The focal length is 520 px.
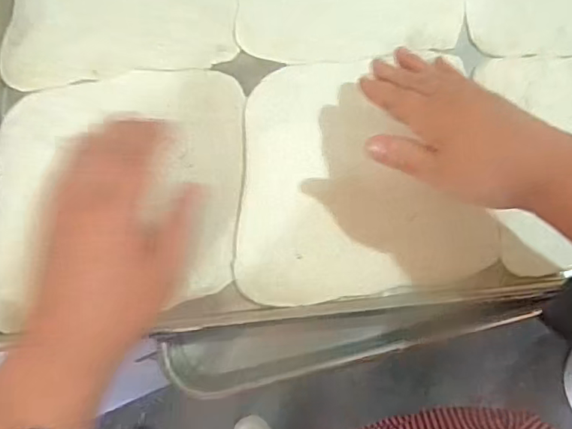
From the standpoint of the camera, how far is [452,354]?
4.028 ft

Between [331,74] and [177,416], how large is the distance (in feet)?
3.27

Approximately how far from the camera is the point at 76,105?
0.42 m

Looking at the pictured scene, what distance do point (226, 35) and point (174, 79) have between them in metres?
0.06

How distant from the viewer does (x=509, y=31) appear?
43.1cm

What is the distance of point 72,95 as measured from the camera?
0.42 metres

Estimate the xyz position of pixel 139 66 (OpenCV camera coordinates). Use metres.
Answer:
(-0.118, -0.121, 0.435)

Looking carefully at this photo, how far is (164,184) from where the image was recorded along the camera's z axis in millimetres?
317

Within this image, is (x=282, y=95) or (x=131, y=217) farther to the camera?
(x=282, y=95)

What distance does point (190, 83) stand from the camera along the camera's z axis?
42.5cm

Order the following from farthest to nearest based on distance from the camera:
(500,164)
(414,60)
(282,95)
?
1. (282,95)
2. (414,60)
3. (500,164)

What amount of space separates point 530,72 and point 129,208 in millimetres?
335

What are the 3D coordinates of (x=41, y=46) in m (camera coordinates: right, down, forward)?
(-0.198, -0.139, 0.445)

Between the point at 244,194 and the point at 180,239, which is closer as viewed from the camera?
the point at 180,239

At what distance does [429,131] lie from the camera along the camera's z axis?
0.32 meters

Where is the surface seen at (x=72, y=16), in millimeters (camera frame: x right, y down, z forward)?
(-177, -166, 452)

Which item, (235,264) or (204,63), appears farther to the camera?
(204,63)

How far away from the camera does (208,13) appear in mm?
446

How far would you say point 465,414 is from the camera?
1.395 feet

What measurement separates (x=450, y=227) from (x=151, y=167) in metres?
0.22

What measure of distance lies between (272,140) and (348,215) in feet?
0.27

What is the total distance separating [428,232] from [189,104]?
211 millimetres

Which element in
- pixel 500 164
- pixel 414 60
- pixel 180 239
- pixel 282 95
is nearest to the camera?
pixel 500 164
